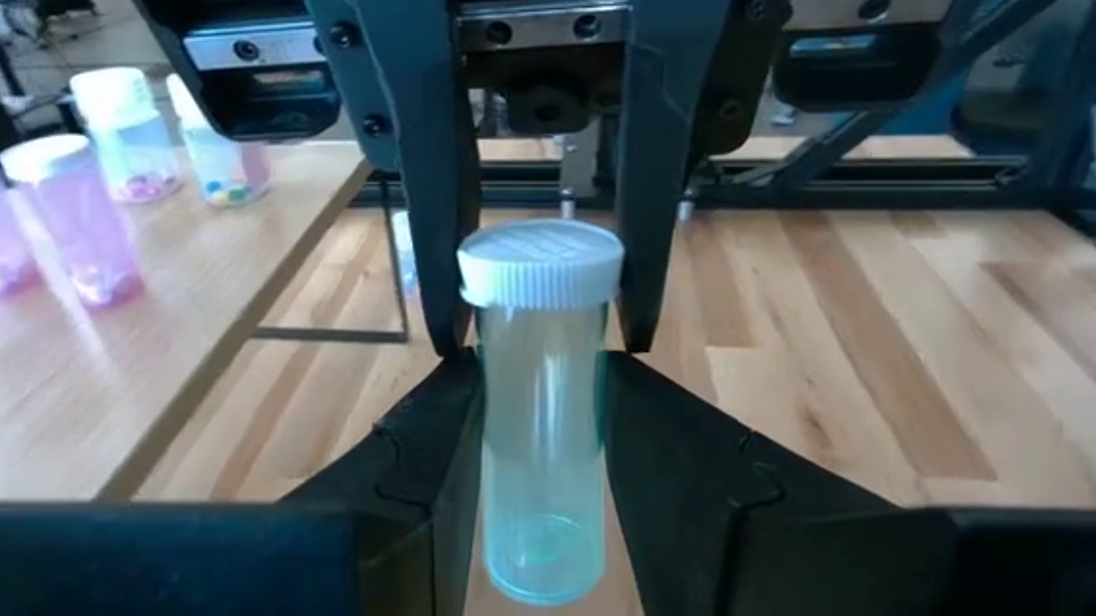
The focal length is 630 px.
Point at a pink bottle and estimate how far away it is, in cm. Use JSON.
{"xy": [53, 161], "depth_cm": 21.0}
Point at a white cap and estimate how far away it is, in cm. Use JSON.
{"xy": [539, 264], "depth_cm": 9.2}
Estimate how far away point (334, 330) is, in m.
0.459
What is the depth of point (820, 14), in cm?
13.1
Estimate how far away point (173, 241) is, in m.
0.281
